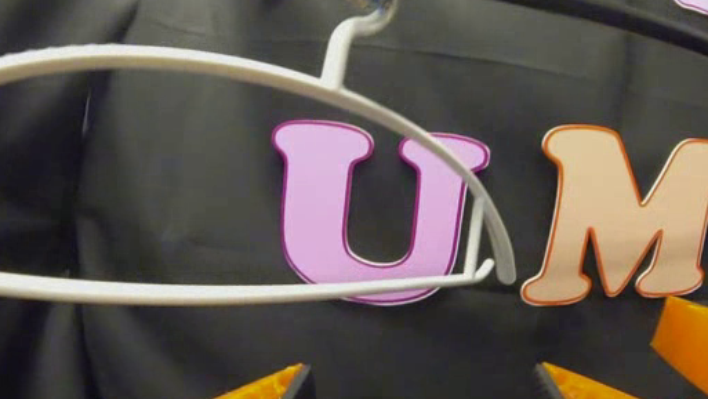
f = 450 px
pixel [643, 381] distance from viewpoint (millimetres): 522
distance pixel [443, 238] to pixel [308, 60] (millimetres): 318
pixel [681, 155] distance from lens (millimetres): 472
depth reading for pixel [540, 356] (millimetres): 538
pixel [668, 66] observed depth (millimetres): 471
pixel [109, 365] camera depth (millimetres): 606
pixel [308, 60] camera range (millimetres): 559
direct distance pixel [643, 381]–pixel [109, 365] (millimetres): 851
